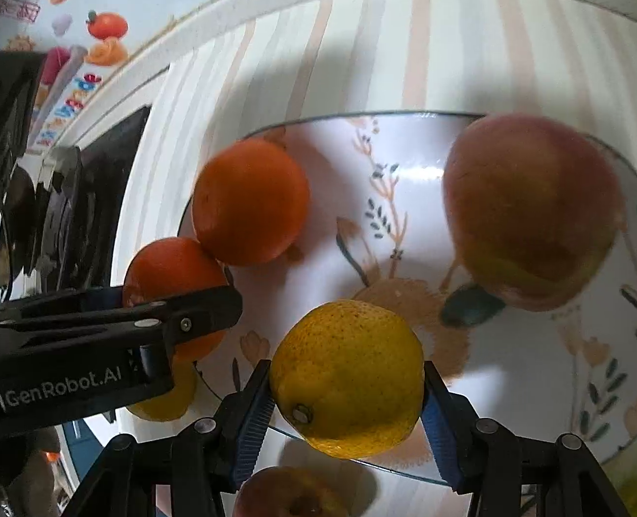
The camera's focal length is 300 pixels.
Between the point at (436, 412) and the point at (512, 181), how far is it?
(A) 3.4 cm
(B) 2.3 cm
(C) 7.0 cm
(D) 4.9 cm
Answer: (C) 7.0 cm
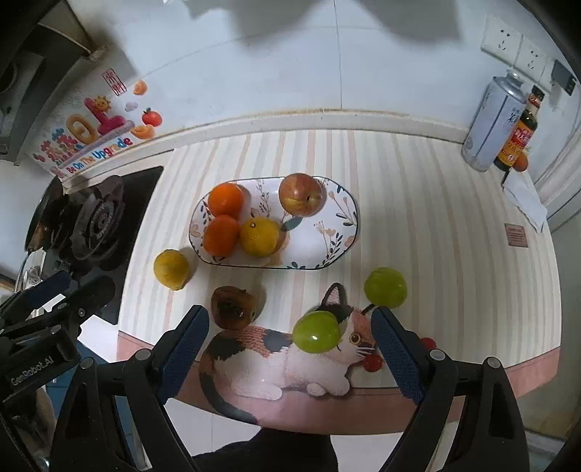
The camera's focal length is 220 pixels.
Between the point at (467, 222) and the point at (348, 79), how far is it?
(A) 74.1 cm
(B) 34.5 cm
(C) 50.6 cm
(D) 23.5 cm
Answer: (B) 34.5 cm
